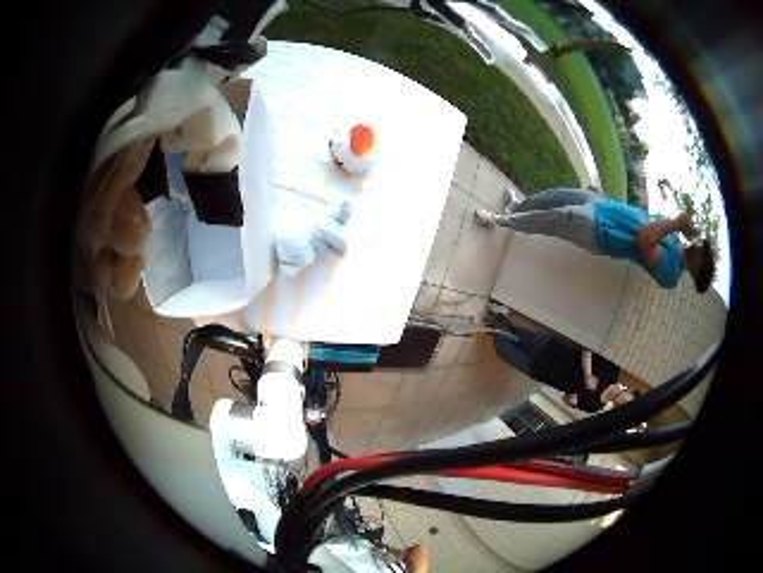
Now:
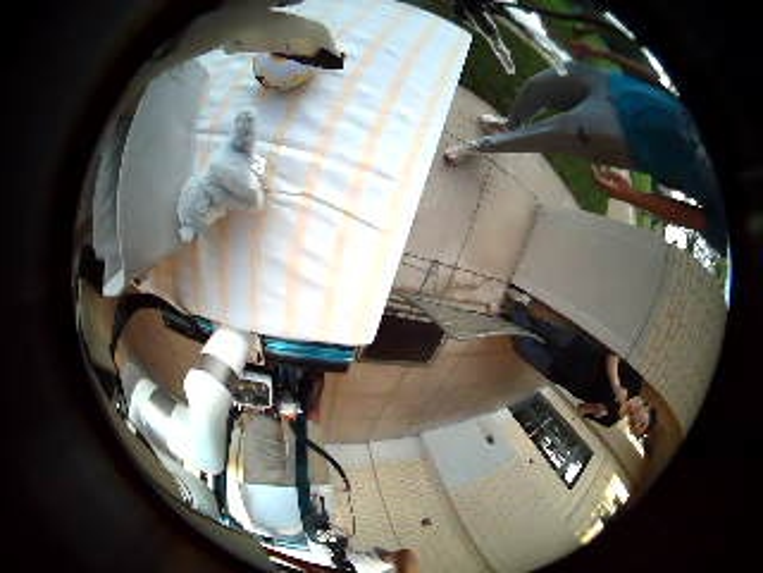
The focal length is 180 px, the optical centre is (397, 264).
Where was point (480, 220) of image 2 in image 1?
[461, 246]
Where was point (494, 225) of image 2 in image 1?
[473, 249]
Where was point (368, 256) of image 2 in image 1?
[400, 283]
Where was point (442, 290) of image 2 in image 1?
[431, 306]
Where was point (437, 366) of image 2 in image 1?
[429, 377]
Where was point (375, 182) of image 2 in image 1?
[405, 238]
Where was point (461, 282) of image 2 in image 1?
[447, 299]
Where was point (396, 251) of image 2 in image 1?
[416, 279]
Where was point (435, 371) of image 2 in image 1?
[427, 382]
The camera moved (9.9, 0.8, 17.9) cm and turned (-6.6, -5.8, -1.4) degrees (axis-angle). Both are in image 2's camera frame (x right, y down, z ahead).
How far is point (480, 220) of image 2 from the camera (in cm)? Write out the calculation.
In image 1: (461, 246)
Lens distortion: small
Corrected for the turn = (461, 246) rotated by (6.6, 5.8, 1.4) degrees = (485, 225)
Shift in x = 485 - 480 = 5 px, too small to triangulate
Depth by eye ~ 117.4 cm
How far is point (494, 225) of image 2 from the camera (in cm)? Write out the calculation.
In image 1: (473, 249)
Lens distortion: too large to triangulate
Depth by eye ~ 122.0 cm
